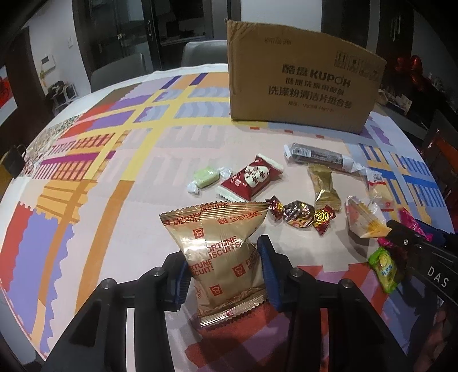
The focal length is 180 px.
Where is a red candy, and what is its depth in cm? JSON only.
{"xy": [240, 187], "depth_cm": 15.6}
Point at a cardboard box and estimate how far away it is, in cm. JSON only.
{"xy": [288, 74], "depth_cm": 17.5}
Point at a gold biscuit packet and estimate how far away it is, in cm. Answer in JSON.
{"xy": [210, 233], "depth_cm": 9.4}
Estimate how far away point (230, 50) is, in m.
0.158
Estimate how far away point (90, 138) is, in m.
0.270
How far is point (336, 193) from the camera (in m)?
0.152
